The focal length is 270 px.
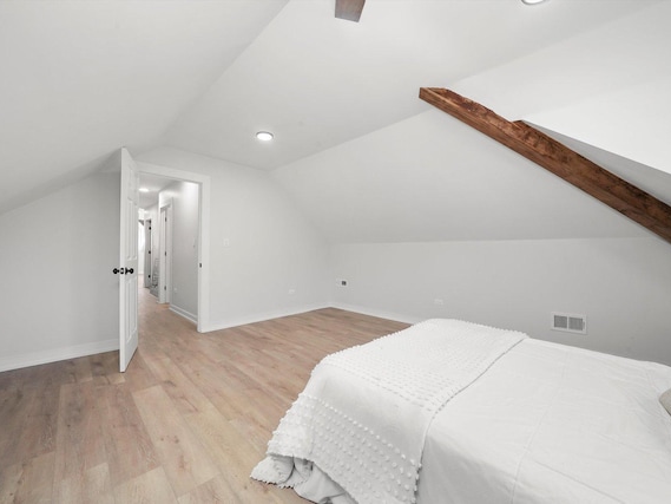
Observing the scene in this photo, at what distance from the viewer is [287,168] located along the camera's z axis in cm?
394

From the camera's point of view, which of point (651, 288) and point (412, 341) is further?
point (651, 288)

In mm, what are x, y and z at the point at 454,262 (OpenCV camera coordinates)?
(1645, 145, 3846)

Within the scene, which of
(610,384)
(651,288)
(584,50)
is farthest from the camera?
(651,288)

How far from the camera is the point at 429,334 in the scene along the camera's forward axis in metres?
1.87

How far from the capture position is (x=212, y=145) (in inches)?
125

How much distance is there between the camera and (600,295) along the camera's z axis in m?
2.89

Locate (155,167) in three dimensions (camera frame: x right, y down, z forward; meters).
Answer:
(-2.13, -1.00, 3.09)

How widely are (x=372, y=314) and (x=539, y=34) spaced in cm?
387

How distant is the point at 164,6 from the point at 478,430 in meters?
1.93

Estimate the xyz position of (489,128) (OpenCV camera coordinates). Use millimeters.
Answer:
(1154, -934, 2085)

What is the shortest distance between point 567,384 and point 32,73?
254 centimetres

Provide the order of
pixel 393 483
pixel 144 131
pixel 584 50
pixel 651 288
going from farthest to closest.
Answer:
1. pixel 651 288
2. pixel 144 131
3. pixel 584 50
4. pixel 393 483

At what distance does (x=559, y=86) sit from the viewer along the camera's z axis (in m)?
1.82

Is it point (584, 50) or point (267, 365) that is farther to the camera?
point (267, 365)

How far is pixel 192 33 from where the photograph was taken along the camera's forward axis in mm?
1291

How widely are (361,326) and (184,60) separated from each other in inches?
139

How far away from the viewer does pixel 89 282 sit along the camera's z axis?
2.75 metres

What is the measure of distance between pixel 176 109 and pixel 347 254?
353cm

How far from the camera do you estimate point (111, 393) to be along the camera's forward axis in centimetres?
201

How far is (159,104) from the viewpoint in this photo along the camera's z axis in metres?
1.88

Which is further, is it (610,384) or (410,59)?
(410,59)

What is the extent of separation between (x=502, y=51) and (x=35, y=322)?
4.41 m
